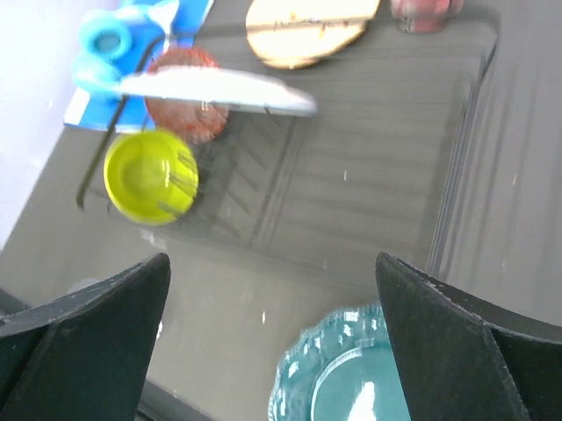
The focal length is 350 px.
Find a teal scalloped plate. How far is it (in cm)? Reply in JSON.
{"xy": [338, 374], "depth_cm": 32.8}
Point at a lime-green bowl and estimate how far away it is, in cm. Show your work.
Pixel: (151, 179)
Opposite edges: (144, 131), (158, 224)
Size in the image = √((158 − 144)² + (224 − 131)²) = 94 px
True size ≈ 11.0 cm
Depth = focal length × true size ÷ size in the image = 350 × 11.0 ÷ 94 = 41.0 cm
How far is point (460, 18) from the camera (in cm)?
41.2
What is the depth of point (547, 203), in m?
0.315
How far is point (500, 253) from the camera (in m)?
0.317
